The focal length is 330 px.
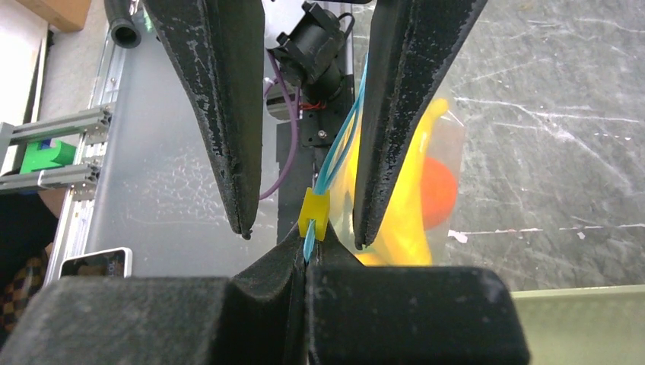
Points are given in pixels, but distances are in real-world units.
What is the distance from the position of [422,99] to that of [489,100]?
1.412 feet

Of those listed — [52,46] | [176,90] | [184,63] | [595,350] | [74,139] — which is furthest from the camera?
[52,46]

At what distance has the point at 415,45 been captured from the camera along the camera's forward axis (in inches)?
2.52

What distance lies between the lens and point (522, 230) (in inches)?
15.19

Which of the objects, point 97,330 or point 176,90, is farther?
point 176,90

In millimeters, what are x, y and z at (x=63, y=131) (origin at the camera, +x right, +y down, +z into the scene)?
(-565, -106, 696)

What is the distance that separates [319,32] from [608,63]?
363 mm

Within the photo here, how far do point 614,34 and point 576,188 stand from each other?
0.212m

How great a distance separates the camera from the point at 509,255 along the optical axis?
0.382m

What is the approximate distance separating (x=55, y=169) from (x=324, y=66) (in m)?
0.600

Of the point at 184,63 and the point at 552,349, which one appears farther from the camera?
the point at 552,349

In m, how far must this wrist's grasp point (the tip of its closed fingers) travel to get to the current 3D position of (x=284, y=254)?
0.054

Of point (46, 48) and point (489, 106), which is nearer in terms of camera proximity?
point (489, 106)

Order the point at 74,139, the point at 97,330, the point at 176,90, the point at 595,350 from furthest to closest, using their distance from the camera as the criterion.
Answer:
the point at 74,139, the point at 176,90, the point at 595,350, the point at 97,330

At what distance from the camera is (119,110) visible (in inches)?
26.34

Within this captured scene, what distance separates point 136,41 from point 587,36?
80.6 centimetres

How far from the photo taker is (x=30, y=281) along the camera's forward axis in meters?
0.810

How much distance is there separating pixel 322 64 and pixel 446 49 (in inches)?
14.48

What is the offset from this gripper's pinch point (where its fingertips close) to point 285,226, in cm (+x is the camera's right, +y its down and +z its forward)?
(-5.6, 4.6, 32.7)

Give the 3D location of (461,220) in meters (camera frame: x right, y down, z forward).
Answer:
(0.165, 0.050, 0.410)

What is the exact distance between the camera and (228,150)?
0.078 m

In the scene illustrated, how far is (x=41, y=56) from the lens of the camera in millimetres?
2189

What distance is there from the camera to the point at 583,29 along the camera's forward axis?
0.431 meters

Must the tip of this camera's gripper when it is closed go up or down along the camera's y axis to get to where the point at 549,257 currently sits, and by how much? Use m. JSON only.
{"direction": "down", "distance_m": 0.068}

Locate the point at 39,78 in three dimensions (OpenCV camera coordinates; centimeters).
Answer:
(-191.6, -67.7, 216.2)

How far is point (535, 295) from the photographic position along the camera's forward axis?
295mm

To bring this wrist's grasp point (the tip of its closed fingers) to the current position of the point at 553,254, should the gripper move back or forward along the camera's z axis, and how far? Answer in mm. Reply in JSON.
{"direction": "forward", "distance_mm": 220}
